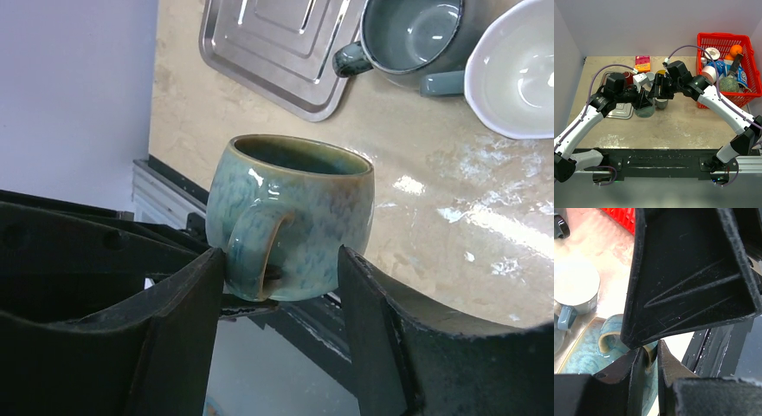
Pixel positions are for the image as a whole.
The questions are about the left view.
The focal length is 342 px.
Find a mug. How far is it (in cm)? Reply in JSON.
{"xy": [299, 194], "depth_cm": 16.4}
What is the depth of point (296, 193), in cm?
16.4
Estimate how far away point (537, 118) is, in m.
0.289
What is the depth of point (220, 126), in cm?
53.4
